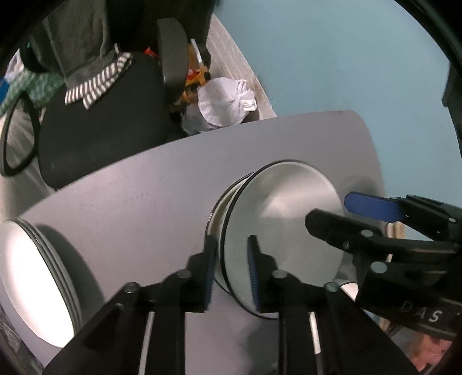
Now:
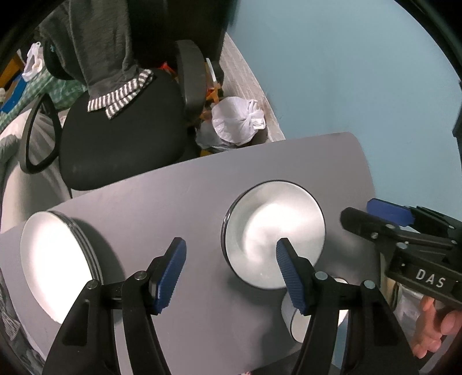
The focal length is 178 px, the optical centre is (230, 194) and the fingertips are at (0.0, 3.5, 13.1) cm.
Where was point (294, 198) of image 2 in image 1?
[304, 180]
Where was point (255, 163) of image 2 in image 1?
[248, 144]
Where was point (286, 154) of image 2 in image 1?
[284, 132]
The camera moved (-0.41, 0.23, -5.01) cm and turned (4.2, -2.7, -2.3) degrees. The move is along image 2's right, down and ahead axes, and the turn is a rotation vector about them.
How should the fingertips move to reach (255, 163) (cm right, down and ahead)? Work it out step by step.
Match in image 1: (248, 144)
Lens distortion: small
Corrected for the turn = (248, 144) rotated by (-4.2, 2.7, 2.3) degrees = (258, 158)
Shift in y = 158 − 163 = -5 px, too small to triangulate
Depth by eye ≈ 24.6 cm
Right of the camera ≈ 3.7 cm
Down from the camera ≈ -4.4 cm
Offset = (right, down, depth) − fingertips = (3.7, -4.4, 24.6) − (0.0, 3.5, 13.1) = (3.7, -7.9, 11.5) cm
If I closed now, would that point be between the fingertips? no
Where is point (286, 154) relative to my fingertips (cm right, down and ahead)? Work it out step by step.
Match in image 1: (284, 132)
Lens distortion: small
Corrected for the turn = (284, 132) rotated by (-4.2, 2.7, 2.3) degrees = (294, 148)
Shift in x = 294 − 286 = 8 px, too small to triangulate
Depth by eye ≈ 25.7 cm
Right of the camera ≈ 8.6 cm
Down from the camera ≈ -6.1 cm
Offset = (right, down, depth) − fingertips = (8.6, -6.1, 25.7) − (0.0, 3.5, 13.1) = (8.6, -9.6, 12.6) cm
If I closed now, would that point be between the fingertips? no
